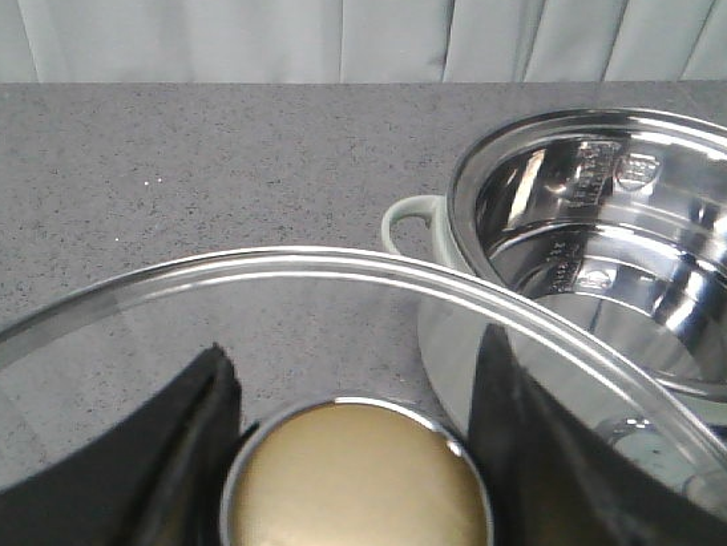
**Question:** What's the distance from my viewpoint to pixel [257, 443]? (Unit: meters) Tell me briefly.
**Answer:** Pixel [257, 443] appears at a camera distance of 0.102 m.

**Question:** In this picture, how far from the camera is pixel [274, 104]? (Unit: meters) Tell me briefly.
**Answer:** The estimated depth of pixel [274, 104] from the camera is 0.686 m.

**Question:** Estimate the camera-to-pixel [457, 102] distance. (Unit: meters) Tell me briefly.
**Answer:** Looking through the camera, pixel [457, 102] is about 0.698 m away.

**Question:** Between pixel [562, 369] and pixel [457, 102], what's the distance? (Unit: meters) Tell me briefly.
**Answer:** Taking depth into account, pixel [562, 369] and pixel [457, 102] are 0.566 m apart.

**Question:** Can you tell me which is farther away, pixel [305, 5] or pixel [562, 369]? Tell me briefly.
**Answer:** Of the pair pixel [305, 5] and pixel [562, 369], the one farther out is pixel [305, 5].

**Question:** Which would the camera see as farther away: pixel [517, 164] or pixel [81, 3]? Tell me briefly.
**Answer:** Of pixel [517, 164] and pixel [81, 3], the more distant from the viewpoint is pixel [81, 3].

